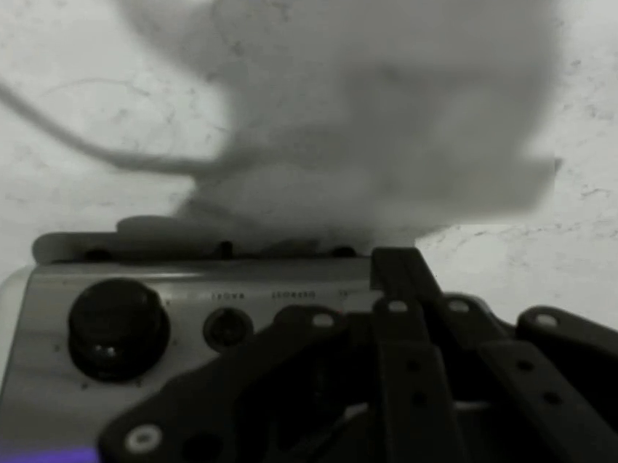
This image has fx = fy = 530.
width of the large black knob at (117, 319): 2.9 cm.
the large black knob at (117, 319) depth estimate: 15.8 cm.
